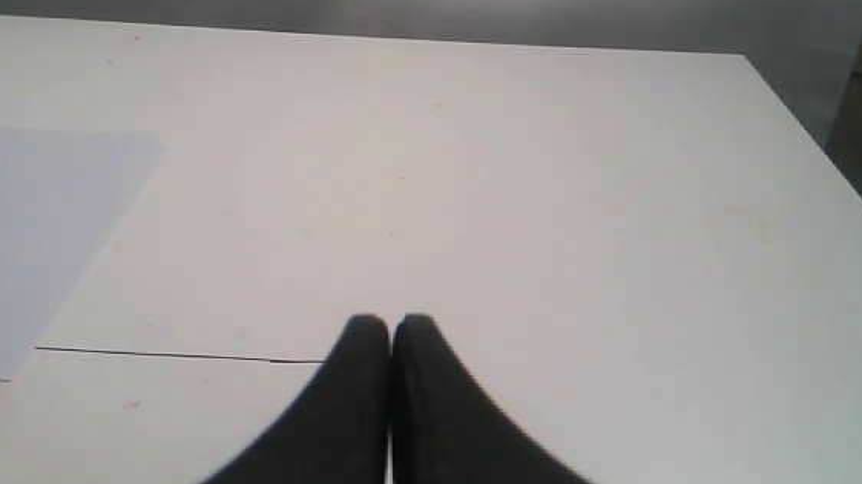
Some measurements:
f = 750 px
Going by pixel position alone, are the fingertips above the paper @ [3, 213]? No.
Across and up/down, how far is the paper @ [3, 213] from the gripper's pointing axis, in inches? Move 8.4 in left and 3.4 in down.
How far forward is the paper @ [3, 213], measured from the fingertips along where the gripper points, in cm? Around 30.7 cm forward.
